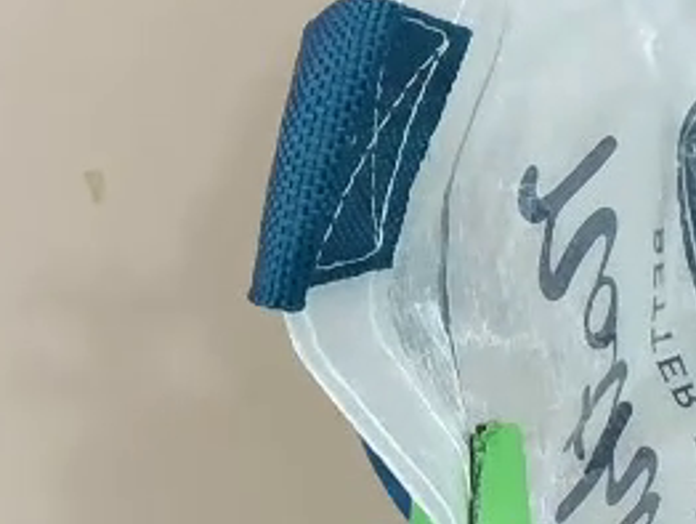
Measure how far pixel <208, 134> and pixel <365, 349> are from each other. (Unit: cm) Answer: 28.1 centimeters
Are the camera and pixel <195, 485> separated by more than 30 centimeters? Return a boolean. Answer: true
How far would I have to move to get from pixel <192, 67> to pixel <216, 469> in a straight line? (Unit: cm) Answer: 16.5 centimeters
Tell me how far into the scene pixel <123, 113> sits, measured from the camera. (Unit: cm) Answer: 39.4 centimeters
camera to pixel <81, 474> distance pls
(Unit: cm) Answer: 38.7 centimeters
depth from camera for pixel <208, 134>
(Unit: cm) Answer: 39.4 centimeters
